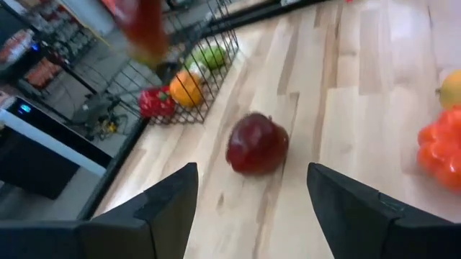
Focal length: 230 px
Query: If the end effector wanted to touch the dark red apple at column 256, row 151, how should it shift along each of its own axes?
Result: Right 1.9 centimeters, down 6.4 centimeters, forward 16.2 centimeters
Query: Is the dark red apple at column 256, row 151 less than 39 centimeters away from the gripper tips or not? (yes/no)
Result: Yes
